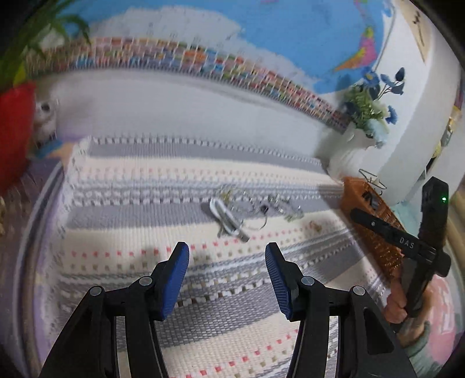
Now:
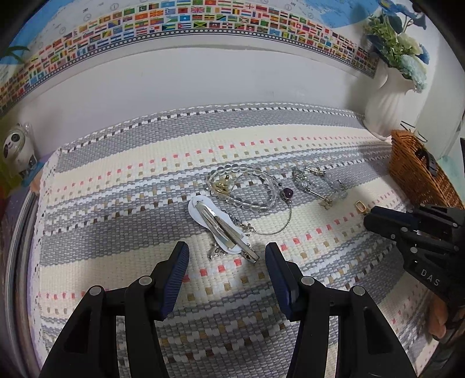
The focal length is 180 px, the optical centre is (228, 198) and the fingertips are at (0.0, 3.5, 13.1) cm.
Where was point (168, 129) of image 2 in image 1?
[187, 151]
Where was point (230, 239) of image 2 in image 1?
[232, 227]
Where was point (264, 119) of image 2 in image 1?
[253, 157]
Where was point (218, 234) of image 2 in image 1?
[225, 223]
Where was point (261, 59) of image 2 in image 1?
[260, 112]
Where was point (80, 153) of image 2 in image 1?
[112, 147]
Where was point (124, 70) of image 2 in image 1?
[163, 92]
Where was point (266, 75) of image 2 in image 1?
[260, 125]
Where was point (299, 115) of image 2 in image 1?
[277, 158]
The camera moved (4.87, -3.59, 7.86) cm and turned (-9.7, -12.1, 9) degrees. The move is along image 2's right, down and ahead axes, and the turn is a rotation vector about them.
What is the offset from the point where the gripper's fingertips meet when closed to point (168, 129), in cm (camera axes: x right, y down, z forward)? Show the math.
Match in image 1: (187, 151)
Lens distortion: small
Without the rotation = (187, 151) rotated by (9.7, 12.1, -9) degrees = (215, 123)
Shift in x = 215 - 168 = 47 px
Pixels from centre = 215 - 228 = -13 px
Depth = (focal length · move right - pixels from centre · move ahead) / shift = (180 · 4.87 - (-13) · 7.86) / 47 = (876.6 - (-102.18)) / 47 = 978.78 / 47 = 20.8 cm
Right of the camera ≈ -7.6 cm
Down from the camera ≈ -8.8 cm
From the fingertips = (right, down, depth) - fingertips = (-7.6, -8.8, 20.8) - (0.0, 3.5, 13.1) = (-7.6, -12.3, 7.7) cm
Between the fingers? no
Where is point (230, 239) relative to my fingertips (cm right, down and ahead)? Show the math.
Match in image 1: (232, 227)
Lens distortion: small
Without the rotation = (232, 227) rotated by (9.7, 12.1, -9) degrees = (273, 193)
Shift in y = 193 - 239 = -46 px
Pixels from centre = 193 - 198 = -5 px
Depth = (focal length · move down - pixels from centre · move ahead) / shift = (180 · (-3.59) - (-5) · 7.86) / (-46) = (-646.2 - (-39.3)) / (-46) = -606.9 / (-46) = 13.2 cm
Right of the camera = (x - centre x) · depth / focal length = (230 - 228) · 13.2 / 180 = 0.1 cm
Down from the camera = (y - centre y) · depth / focal length = (239 - 198) · 13.2 / 180 = 3.0 cm
From the fingertips = (right, down, depth) - fingertips = (0.1, 3.0, 13.2) - (0.0, 3.5, 13.1) = (0.1, -0.5, 0.1) cm
Between the fingers? yes
